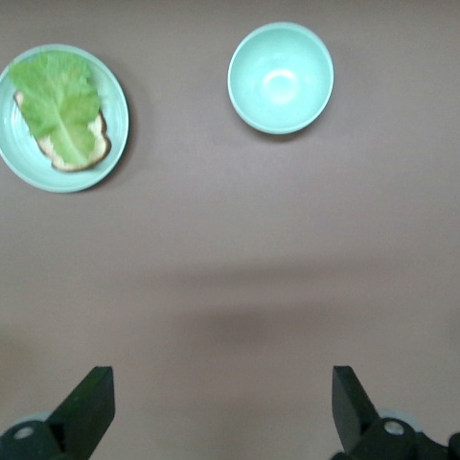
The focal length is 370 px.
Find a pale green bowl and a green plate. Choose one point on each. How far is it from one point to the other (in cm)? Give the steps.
Pale green bowl: pixel (281, 67), depth ≈ 51.0 cm
Green plate: pixel (21, 153), depth ≈ 53.7 cm
Difference in the image plane ≈ 39.2 cm
Depth difference = 53.7 − 51.0 = 2.7 cm
Total distance = √(difference in the image plane² + depth difference²) = √(39.2² + 2.7²) = 39.3 cm
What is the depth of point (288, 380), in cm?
57.7
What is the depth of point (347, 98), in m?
0.520
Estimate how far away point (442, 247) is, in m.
0.541
